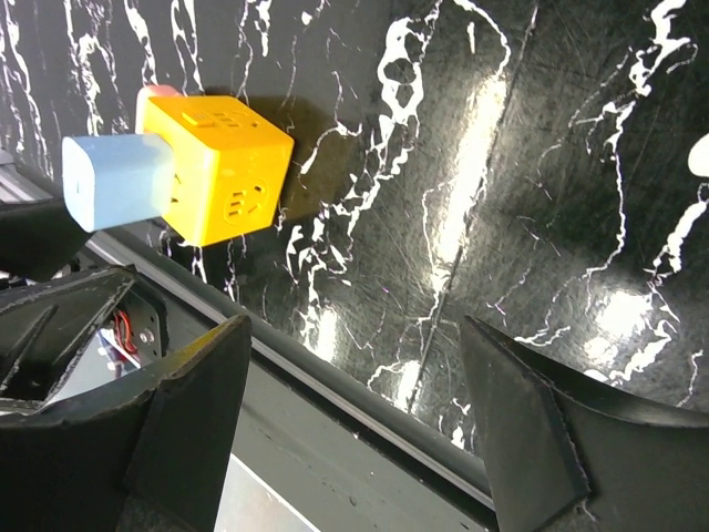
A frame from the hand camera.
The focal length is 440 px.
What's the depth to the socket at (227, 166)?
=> 8.4 inches.
